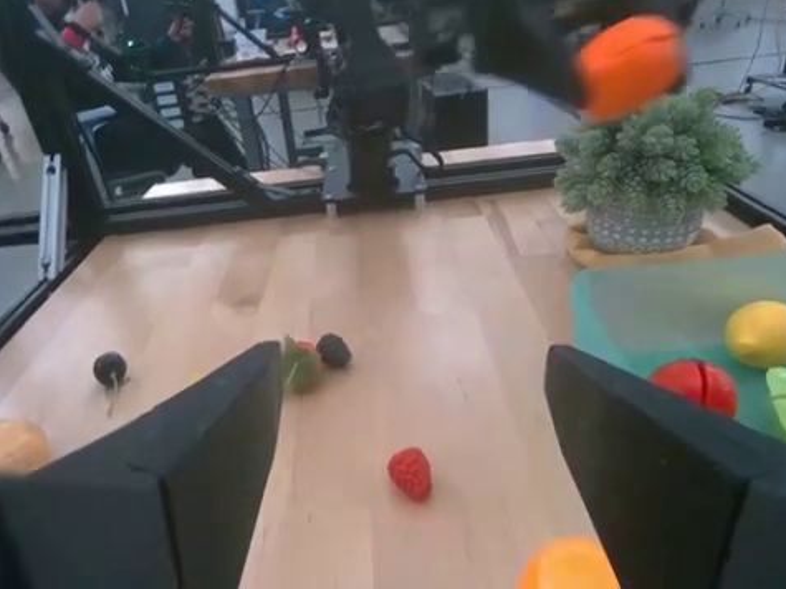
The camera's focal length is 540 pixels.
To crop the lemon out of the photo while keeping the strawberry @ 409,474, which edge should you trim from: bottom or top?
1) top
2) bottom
1)
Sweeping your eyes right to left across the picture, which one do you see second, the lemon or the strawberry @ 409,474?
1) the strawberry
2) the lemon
1)
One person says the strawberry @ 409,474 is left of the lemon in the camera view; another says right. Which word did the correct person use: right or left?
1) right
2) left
2)
